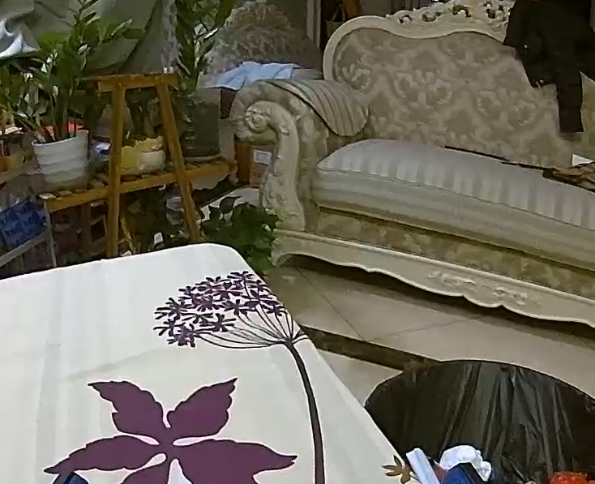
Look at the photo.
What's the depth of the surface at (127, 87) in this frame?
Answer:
3.8ft
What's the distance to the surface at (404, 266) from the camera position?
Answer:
5.5ft
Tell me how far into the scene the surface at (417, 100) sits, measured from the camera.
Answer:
6.8ft
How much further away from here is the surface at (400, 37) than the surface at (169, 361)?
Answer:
5.9ft
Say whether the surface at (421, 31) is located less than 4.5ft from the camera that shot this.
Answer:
no
